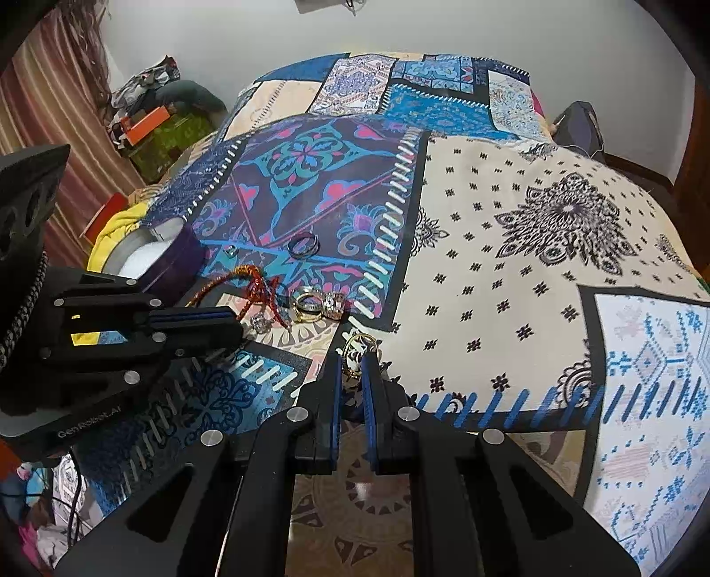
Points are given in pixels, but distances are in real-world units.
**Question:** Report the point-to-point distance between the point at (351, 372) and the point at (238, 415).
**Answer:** approx. 6.1 cm

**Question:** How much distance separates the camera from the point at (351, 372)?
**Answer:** approx. 12.6 cm

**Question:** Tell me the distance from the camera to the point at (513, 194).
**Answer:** approx. 16.1 cm

